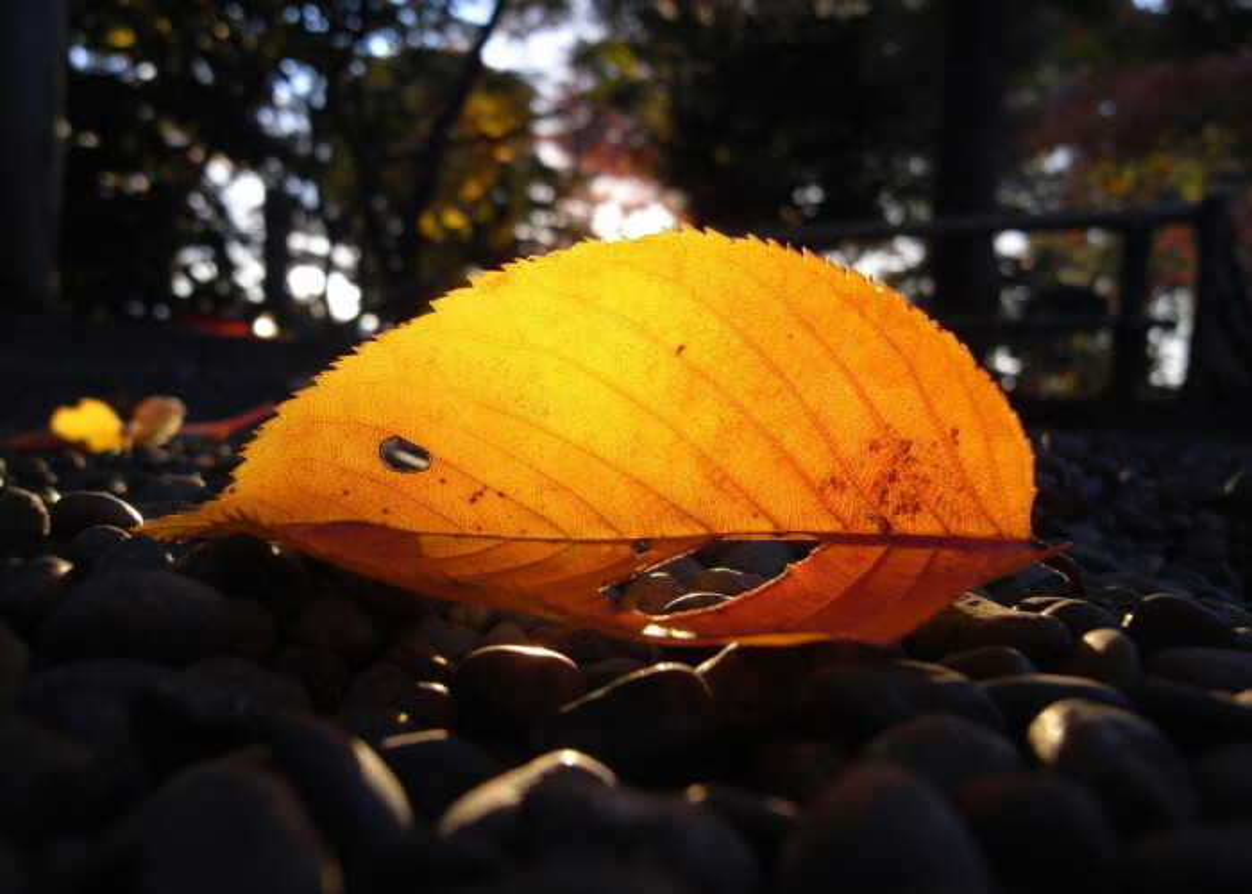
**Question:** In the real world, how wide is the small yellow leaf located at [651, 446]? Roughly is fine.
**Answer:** 4 cm

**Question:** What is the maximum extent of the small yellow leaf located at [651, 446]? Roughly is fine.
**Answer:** 9 cm

